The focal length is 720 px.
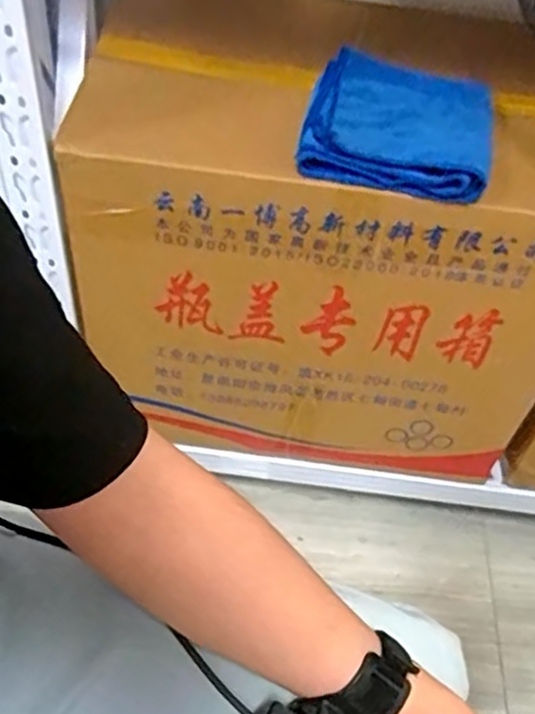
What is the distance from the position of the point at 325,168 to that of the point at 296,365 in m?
0.263

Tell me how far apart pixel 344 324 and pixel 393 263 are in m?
0.100

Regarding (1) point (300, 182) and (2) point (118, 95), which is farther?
(2) point (118, 95)

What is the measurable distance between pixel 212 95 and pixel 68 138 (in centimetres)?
17.1

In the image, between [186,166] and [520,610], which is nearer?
[186,166]

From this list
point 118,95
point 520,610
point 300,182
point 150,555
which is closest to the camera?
point 150,555

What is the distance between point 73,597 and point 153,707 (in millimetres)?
89

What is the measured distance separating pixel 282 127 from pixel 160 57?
195 millimetres

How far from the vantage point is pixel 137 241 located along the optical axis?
81.5 cm

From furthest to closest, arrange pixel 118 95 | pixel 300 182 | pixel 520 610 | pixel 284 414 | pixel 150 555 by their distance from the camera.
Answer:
pixel 520 610 > pixel 284 414 > pixel 118 95 > pixel 300 182 > pixel 150 555

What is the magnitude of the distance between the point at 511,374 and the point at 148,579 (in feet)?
2.150

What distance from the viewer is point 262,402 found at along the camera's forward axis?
97.3 centimetres

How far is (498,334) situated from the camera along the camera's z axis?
856mm

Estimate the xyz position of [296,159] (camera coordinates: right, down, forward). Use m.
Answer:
(0.027, -0.185, 0.746)

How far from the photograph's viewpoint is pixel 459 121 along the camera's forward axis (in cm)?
80.2

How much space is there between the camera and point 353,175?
733 millimetres

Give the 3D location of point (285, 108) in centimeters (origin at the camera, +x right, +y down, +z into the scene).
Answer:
(1.8, -25.9, 83.8)

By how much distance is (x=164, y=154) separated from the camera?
0.750m

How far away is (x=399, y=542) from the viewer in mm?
1140

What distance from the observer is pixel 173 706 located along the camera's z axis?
1.420 feet

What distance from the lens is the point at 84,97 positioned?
0.808 m

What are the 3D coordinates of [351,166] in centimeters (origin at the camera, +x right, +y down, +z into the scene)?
(7.9, -17.5, 73.3)
